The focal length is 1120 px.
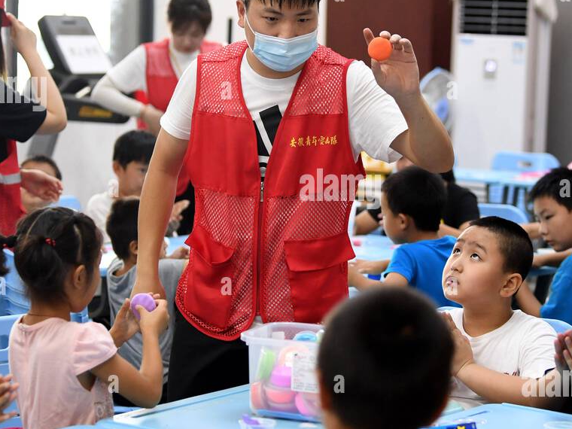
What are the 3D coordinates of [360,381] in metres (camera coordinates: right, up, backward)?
(0.09, -0.20, -1.32)

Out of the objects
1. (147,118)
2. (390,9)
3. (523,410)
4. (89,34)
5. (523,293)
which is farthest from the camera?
(390,9)

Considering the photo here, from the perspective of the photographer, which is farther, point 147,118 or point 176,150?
point 147,118

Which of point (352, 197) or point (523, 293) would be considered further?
point (523, 293)

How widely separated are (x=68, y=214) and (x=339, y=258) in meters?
0.59

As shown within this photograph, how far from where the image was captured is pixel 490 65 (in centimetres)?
780

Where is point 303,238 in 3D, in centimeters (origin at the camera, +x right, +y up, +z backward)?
(4, -5, -240)

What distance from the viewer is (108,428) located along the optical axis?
2105mm

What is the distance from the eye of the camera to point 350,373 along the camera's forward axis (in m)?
1.33

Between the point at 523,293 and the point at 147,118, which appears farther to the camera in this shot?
the point at 147,118

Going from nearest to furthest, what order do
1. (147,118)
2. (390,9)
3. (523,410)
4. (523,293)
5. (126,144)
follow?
1. (523,410)
2. (523,293)
3. (126,144)
4. (147,118)
5. (390,9)

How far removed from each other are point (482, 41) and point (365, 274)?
4076 mm

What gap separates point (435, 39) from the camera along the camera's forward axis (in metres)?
8.36

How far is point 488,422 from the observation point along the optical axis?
7.16 feet

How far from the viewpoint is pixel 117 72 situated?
5.86 meters

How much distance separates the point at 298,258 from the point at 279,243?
0.05 metres

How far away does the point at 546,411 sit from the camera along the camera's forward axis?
226 centimetres

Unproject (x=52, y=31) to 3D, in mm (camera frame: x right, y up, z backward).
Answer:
(-1369, 1075, -6673)

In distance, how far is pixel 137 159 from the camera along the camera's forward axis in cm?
448

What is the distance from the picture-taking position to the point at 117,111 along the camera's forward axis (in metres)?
5.88

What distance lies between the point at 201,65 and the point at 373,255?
216 cm

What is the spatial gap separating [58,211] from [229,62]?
49 centimetres

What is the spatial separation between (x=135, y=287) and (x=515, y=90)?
5785 millimetres
